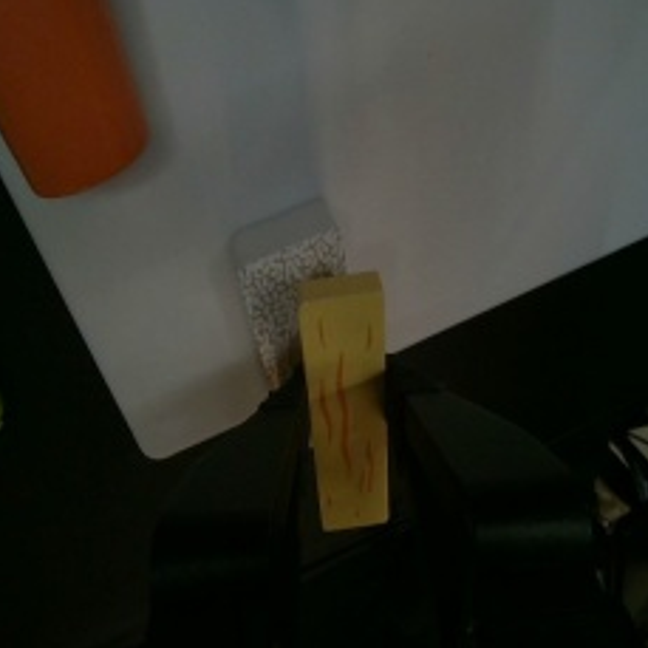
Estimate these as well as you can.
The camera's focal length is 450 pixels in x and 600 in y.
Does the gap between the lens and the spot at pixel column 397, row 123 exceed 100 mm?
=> Yep
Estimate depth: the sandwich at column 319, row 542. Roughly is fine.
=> No sandwich in view
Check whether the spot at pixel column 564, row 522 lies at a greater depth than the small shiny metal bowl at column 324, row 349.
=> Not in frame
